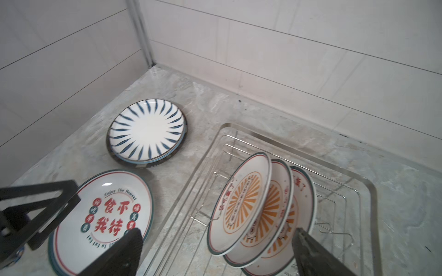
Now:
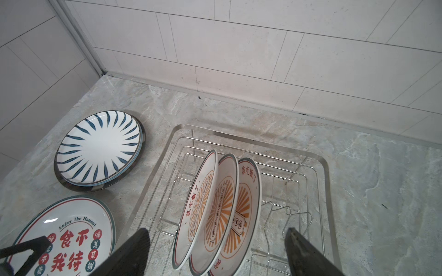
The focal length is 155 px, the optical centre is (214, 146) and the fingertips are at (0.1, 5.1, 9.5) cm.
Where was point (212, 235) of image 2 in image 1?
[250, 232]
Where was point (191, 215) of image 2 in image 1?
[225, 210]
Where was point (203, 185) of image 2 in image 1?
[241, 184]
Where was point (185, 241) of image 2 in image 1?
[221, 232]
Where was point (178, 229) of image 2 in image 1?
[211, 220]
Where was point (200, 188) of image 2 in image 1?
[237, 187]
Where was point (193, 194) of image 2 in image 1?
[228, 191]
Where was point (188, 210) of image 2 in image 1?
[221, 205]
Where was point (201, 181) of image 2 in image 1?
[239, 180]
